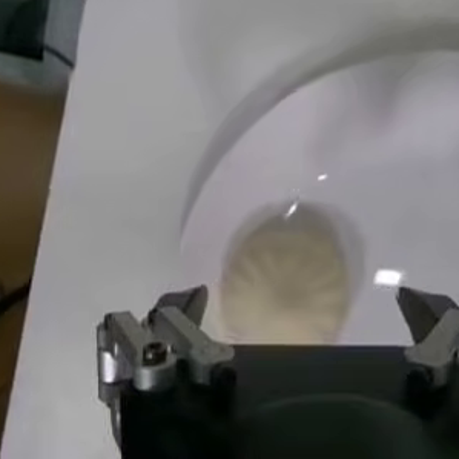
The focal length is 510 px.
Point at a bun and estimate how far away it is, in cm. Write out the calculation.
Position in the image: (290, 270)
Edge pixels: (221, 273), (347, 273)
Span in pixels = 347 - 221 = 126 px
Real span: about 7.4 cm
Distance from the camera = focal length * real span / span in pixels = 510 * 7.4 / 126 = 30.0 cm
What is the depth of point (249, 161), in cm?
30.5
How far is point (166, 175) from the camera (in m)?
0.331
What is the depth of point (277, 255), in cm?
28.9
